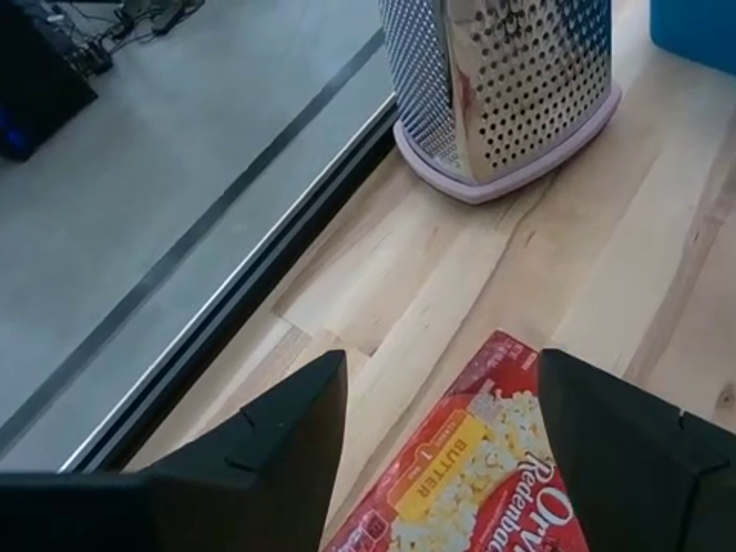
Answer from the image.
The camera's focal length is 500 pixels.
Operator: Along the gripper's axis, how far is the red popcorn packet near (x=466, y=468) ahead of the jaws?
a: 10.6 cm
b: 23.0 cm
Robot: a
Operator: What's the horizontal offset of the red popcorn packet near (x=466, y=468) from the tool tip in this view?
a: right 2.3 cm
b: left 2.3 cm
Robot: a
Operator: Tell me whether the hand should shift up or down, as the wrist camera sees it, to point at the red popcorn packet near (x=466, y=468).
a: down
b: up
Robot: a
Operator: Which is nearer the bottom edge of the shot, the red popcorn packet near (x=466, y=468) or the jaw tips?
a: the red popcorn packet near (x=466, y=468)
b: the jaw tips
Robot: a
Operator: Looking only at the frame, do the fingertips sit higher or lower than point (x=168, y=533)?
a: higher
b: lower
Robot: a
